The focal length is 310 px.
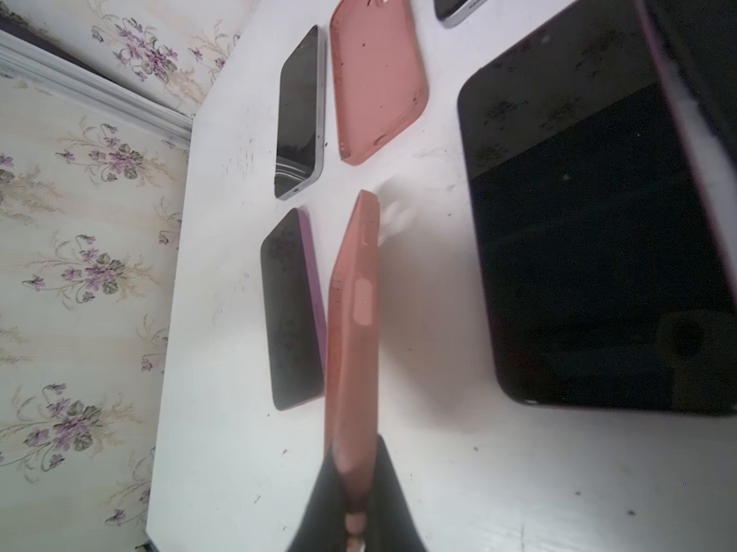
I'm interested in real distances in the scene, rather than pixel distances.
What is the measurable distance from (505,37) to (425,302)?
13.4cm

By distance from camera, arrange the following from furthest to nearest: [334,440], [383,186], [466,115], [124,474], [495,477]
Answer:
1. [124,474]
2. [383,186]
3. [466,115]
4. [495,477]
5. [334,440]

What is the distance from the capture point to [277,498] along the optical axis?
237 mm

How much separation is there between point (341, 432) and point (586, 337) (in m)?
0.093

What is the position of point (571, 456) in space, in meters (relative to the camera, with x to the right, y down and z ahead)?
(0.073, 0.061, 0.117)

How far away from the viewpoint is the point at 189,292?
18.69 inches

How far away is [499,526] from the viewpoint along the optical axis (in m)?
0.129

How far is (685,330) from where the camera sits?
9.7cm

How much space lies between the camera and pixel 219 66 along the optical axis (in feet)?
1.842

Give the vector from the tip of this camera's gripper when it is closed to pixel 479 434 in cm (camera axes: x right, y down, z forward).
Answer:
(5.4, 1.6, 4.5)

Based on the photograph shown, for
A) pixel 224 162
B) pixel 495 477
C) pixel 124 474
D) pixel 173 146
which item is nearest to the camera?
pixel 495 477

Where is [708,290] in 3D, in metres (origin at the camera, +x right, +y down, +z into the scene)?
(0.098, 0.004, 0.095)

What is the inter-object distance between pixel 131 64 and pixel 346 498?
792 millimetres

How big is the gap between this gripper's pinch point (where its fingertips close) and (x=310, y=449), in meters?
0.144

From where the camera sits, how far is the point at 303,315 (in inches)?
9.27

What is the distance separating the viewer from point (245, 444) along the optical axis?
11.14 inches

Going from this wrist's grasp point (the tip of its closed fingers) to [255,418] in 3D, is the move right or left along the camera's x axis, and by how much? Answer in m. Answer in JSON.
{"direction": "left", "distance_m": 0.096}

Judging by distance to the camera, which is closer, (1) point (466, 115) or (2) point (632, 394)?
(2) point (632, 394)

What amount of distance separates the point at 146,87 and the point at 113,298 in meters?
0.406

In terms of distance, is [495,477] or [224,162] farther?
[224,162]

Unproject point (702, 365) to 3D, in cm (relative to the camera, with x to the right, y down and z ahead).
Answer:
(9.5, 2.4, 9.4)

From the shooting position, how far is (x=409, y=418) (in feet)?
0.544

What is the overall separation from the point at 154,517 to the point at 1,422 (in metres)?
0.246

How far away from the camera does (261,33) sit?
423 millimetres

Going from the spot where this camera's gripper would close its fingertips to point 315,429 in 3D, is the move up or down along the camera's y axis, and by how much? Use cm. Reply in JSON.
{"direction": "down", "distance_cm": 5.1}

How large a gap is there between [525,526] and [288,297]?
197 mm

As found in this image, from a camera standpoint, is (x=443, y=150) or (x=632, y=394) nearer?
(x=632, y=394)
